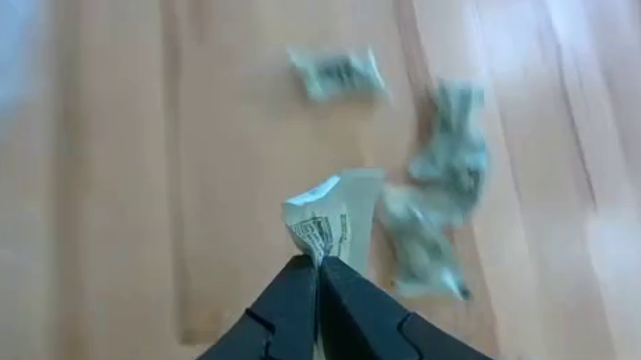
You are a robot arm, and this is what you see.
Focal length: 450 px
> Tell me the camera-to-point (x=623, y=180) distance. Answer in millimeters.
277 millimetres
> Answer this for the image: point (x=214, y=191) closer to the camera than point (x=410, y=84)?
yes
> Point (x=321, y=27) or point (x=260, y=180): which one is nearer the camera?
point (x=260, y=180)
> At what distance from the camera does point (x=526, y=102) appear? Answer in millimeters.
264 millimetres
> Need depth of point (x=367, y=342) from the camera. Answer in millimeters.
66 millimetres
